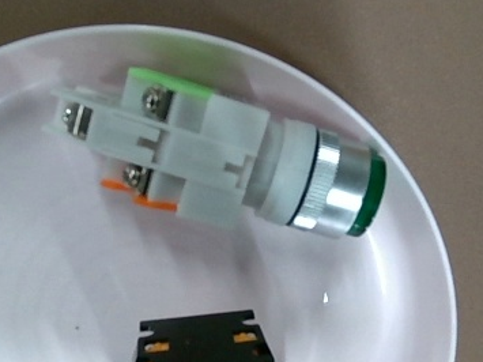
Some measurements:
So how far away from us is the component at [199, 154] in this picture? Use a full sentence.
Relative to the camera, the component at [199, 154] sits at a depth of 11.9 cm.
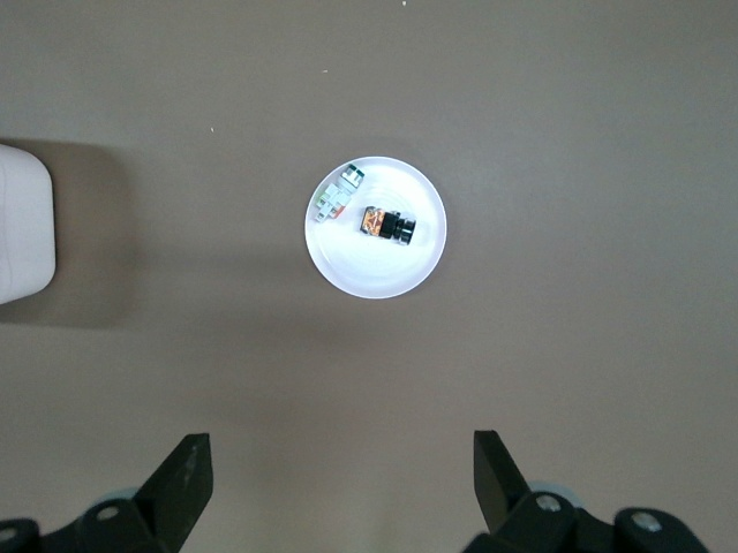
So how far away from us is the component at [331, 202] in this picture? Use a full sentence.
Relative to the camera, the component at [331, 202] sits at a depth of 55.9 cm.
